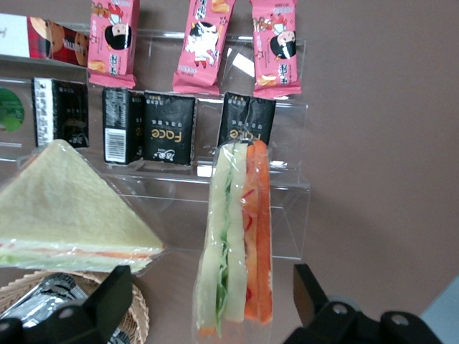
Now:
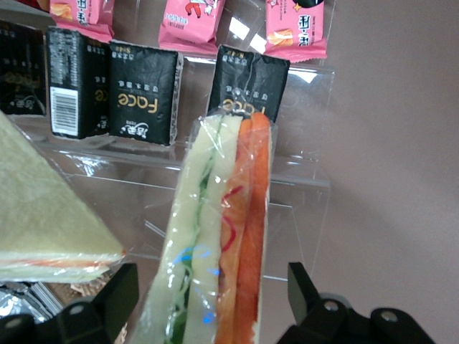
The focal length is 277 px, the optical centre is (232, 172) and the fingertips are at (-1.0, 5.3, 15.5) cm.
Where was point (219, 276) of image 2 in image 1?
[245, 246]
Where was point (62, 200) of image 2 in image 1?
[120, 210]
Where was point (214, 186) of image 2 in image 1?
[235, 191]
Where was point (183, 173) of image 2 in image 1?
[213, 184]
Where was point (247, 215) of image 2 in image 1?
[259, 208]
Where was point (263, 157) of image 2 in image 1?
[264, 170]
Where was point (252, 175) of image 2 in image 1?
[258, 182]
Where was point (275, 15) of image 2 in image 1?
[261, 64]
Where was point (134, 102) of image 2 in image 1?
[164, 135]
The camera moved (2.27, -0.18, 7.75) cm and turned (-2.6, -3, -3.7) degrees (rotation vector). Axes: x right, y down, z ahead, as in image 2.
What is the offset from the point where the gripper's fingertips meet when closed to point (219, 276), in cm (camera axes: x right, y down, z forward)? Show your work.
Same point in image 1: (245, 246)
Lens distortion: small
With the camera's turn undone = (245, 246) rotated by (2.6, 3, 3.7) degrees = (255, 234)
Parallax in y = 234 - 276 = -42 px
Pixels from centre = 234 - 172 = 62 px
Depth = (focal length * move down - pixels from centre * move ahead) / parallax = (277 * (-0.18) - 62 * 7.75) / (-42) = (-49.86 - 480.5) / (-42) = -530.36 / (-42) = 12.6 cm
Right of the camera = (x - centre x) * depth / focal length = (219 - 232) * 12.6 / 277 = -0.6 cm
Down from the camera = (y - centre y) * depth / focal length = (276 - 172) * 12.6 / 277 = 4.7 cm
Offset = (right, down, depth) - fingertips = (-0.6, 4.7, 12.6) - (-1.0, 5.3, 15.5) = (0.4, -0.6, -2.9) cm
Is that point where the fingertips would close? maybe
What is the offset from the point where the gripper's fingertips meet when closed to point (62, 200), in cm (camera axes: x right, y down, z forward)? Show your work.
Same point in image 1: (120, 210)
Lens distortion: small
With the camera's turn undone = (120, 210) rotated by (2.6, 3, 3.7) degrees = (135, 190)
Parallax in x = 135 - 62 = 73 px
Pixels from centre = 135 - 232 = -97 px
Depth = (focal length * move right - pixels from centre * move ahead) / parallax = (277 * 2.27 - (-97) * 7.75) / 73 = (628.79 - (-751.75)) / 73 = 1380.54 / 73 = 18.9 cm
Right of the camera ≈ -11.8 cm
Down from the camera ≈ 1.9 cm
Offset = (right, down, depth) - fingertips = (-11.8, 1.9, 18.9) - (-1.0, 5.3, 15.5) = (-10.8, -3.4, 3.4) cm
Is that point where the fingertips would close? no
